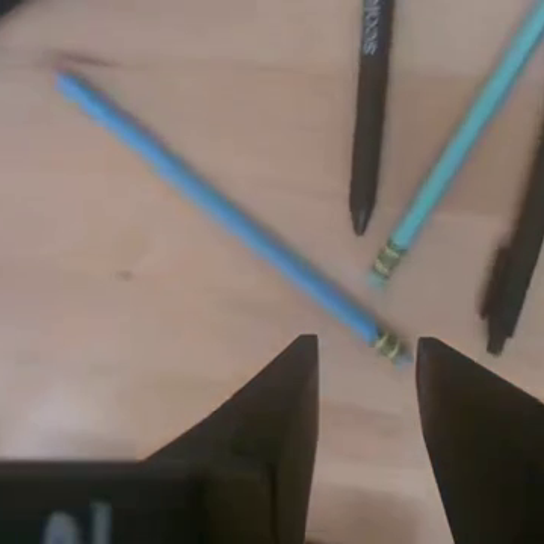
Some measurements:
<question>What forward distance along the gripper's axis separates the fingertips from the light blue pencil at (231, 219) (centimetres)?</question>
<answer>Roughly 9.6 centimetres.</answer>
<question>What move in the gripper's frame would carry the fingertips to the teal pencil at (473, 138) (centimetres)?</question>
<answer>Move the gripper 4.0 centimetres to the right, 3.8 centimetres up and 7.9 centimetres forward.</answer>
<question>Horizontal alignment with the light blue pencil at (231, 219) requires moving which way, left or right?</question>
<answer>Going by the photo, left.</answer>
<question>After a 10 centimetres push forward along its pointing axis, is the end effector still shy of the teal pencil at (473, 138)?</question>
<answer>No</answer>
